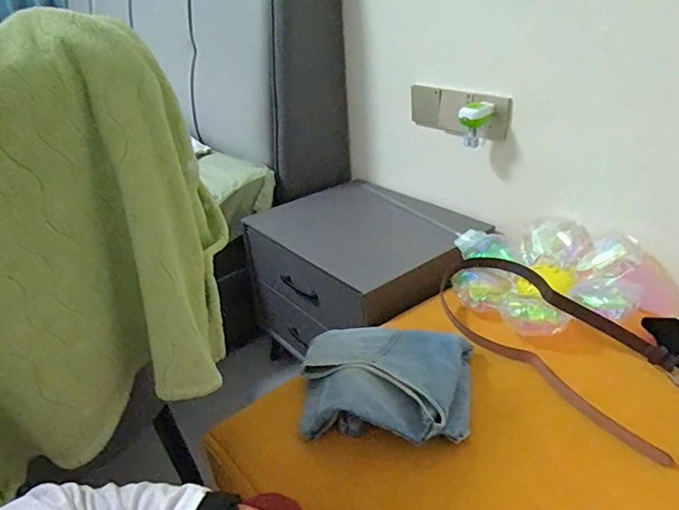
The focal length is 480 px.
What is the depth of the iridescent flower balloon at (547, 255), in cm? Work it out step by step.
Edge pixels: (452, 286), (642, 286)
Real span ~ 34.4 cm
Apparent span = 642 - 452 = 190 px
Depth = focal length * real span / apparent span = 480 * 34.4 / 190 = 86.9 cm
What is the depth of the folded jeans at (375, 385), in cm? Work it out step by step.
Edge pixels: (300, 373), (470, 373)
Real span ~ 24.6 cm
Apparent span = 470 - 300 = 170 px
Depth = focal length * real span / apparent span = 480 * 24.6 / 170 = 69.5 cm
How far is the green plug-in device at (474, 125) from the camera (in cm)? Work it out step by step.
Edge pixels: (475, 101), (475, 148)
Real span ~ 9.6 cm
Apparent span = 148 - 101 = 47 px
Depth = focal length * real span / apparent span = 480 * 9.6 / 47 = 98.0 cm
